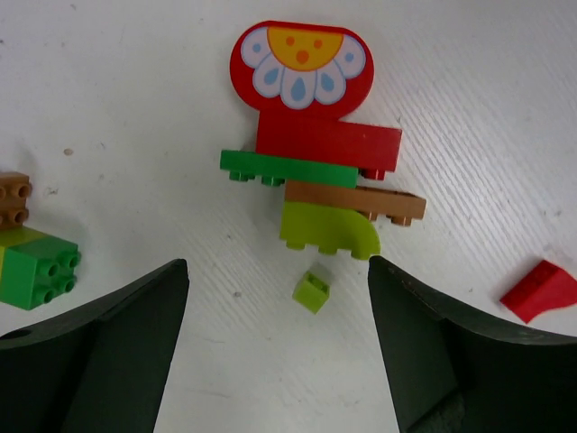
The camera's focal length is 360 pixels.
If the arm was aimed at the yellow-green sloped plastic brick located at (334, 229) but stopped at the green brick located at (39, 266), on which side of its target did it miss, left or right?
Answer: Left
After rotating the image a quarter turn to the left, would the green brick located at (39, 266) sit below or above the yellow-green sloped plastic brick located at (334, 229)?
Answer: Below
